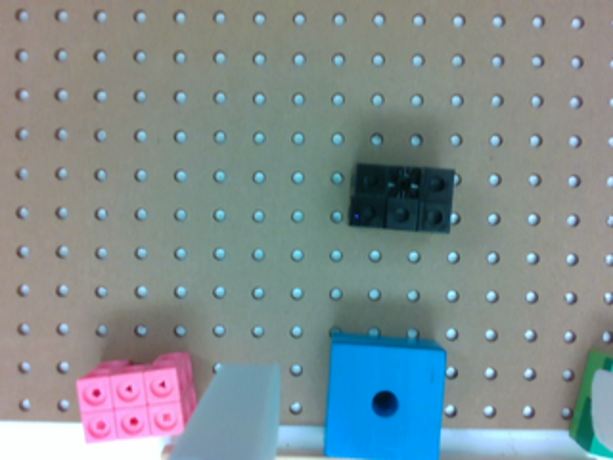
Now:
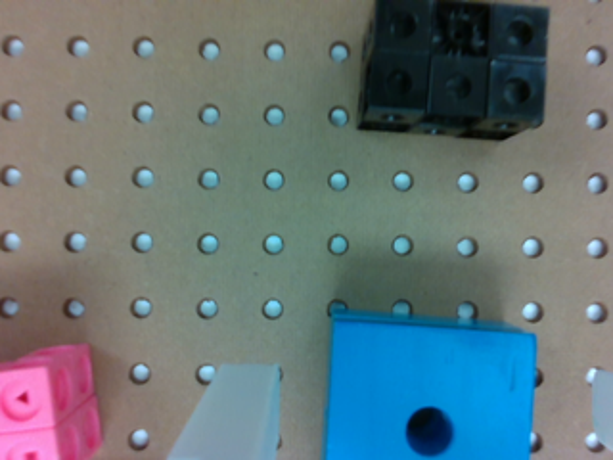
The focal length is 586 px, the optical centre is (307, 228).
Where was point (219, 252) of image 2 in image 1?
[264, 298]
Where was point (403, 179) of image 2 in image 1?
[375, 254]
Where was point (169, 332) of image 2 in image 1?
[235, 345]
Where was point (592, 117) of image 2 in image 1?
[492, 217]
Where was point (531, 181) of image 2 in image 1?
[453, 255]
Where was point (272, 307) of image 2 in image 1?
[296, 331]
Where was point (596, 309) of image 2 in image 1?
[491, 333]
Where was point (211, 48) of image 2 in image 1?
[259, 175]
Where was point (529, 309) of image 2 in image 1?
[450, 332]
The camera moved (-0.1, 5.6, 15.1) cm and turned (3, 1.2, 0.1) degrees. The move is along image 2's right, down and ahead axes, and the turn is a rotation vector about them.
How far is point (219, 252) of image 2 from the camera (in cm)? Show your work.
Match in image 1: (264, 298)
Lens distortion: small
Corrected for the turn = (264, 298) rotated by (-3, -1.2, -0.1) degrees = (251, 330)
Parallax in y = 330 - 252 = 78 px
Pixels from centre = 330 - 228 = 102 px
Depth = (focal length * move down - pixels from centre * move ahead) / parallax = (586 * 5.6 - 102 * 15.1) / 78 = (3281.6 - 1540.2) / 78 = 1741.4 / 78 = 22.3 cm
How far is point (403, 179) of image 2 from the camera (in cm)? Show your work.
Match in image 1: (375, 254)
Lens distortion: small
Corrected for the turn = (375, 254) rotated by (-3, -1.2, -0.1) degrees = (363, 285)
Parallax in y = 285 - 179 = 106 px
Pixels from centre = 285 - 228 = 57 px
Depth = (focal length * move down - pixels from centre * move ahead) / parallax = (586 * 5.6 - 57 * 15.1) / 106 = (3281.6 - 860.7) / 106 = 2420.9 / 106 = 22.8 cm
